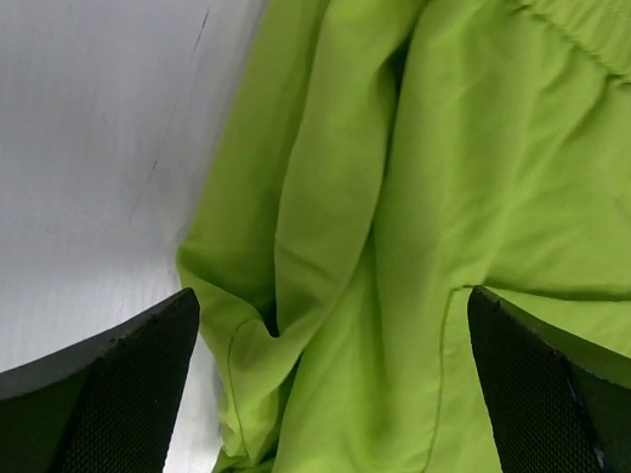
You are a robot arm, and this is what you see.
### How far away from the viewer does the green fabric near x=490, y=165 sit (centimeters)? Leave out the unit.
17.3

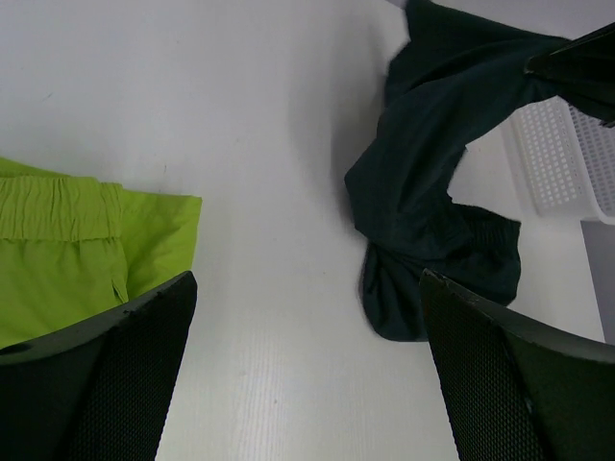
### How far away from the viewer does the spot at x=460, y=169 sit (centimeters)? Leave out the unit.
59.1

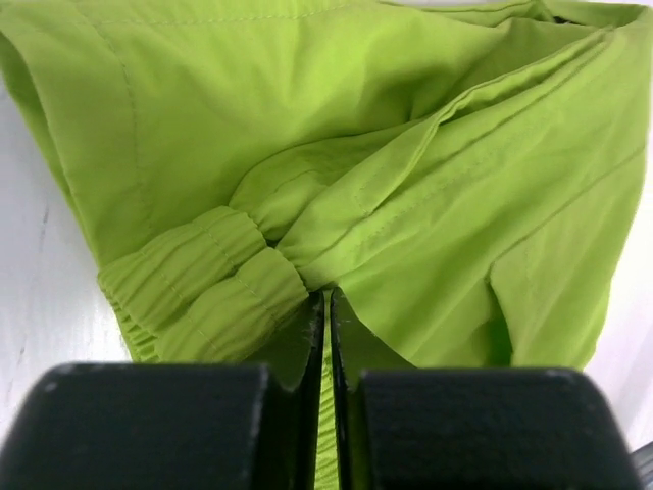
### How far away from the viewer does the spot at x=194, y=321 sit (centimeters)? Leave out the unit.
11.7

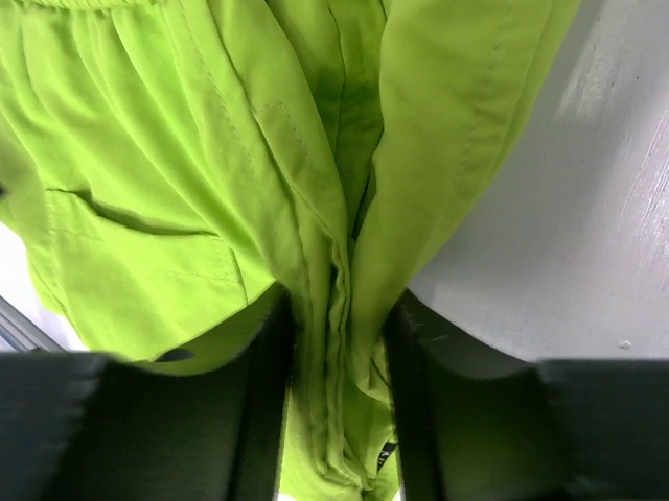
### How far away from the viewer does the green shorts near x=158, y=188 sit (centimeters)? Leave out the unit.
18.9

